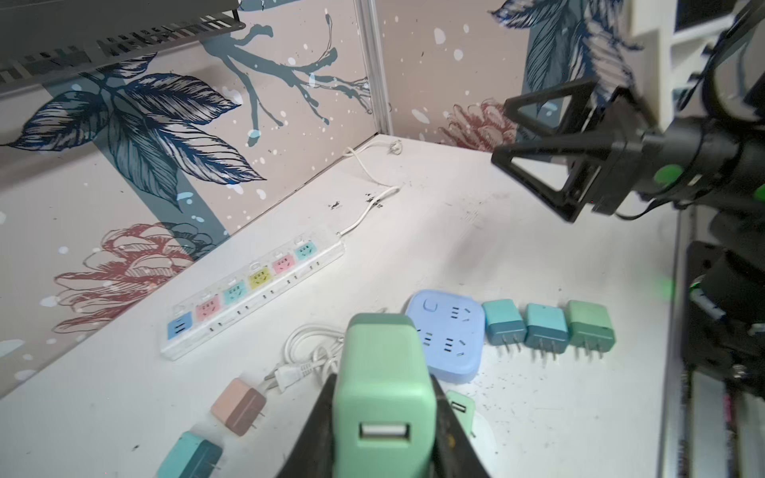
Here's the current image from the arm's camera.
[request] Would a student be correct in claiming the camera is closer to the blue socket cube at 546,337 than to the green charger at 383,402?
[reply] No
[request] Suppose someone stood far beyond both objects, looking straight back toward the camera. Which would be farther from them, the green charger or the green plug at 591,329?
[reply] The green charger
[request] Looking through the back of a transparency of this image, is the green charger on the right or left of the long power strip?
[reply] Left
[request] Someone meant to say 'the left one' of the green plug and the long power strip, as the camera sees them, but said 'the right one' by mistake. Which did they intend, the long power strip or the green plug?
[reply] The long power strip
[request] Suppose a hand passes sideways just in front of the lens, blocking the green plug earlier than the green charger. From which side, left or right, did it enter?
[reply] Right
